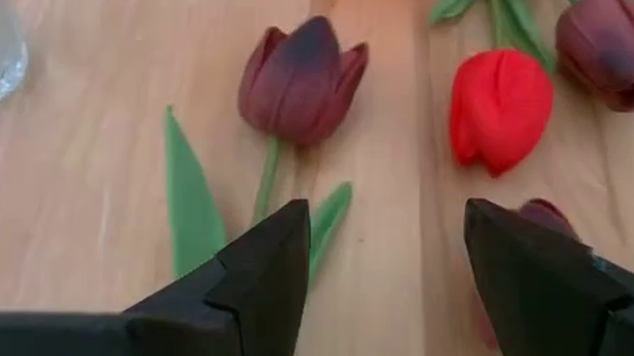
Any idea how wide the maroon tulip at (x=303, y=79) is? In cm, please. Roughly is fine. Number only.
4
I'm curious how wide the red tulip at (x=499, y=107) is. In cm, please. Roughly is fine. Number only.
3
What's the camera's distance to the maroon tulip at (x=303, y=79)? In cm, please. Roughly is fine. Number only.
16
